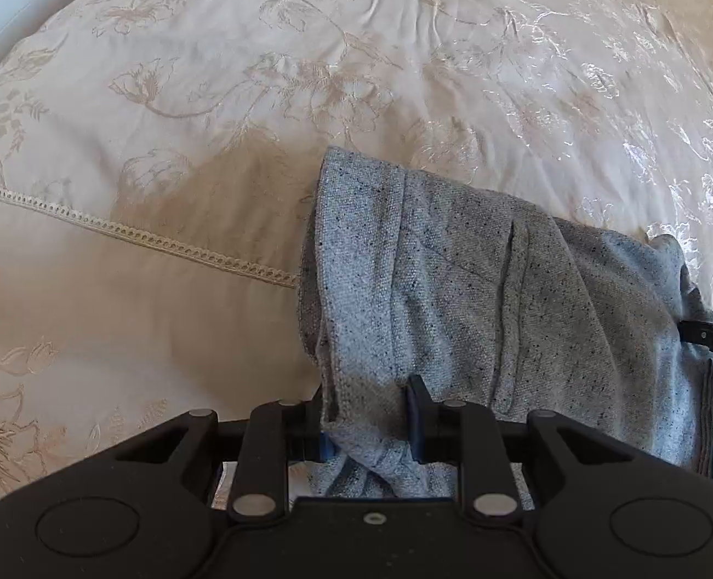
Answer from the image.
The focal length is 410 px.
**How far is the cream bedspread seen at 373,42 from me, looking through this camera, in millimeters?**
252

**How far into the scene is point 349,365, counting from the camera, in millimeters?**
136

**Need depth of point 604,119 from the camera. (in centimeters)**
29.9

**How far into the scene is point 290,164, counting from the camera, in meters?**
0.201

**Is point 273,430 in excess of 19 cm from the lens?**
no

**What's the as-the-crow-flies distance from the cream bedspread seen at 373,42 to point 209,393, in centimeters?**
24.8

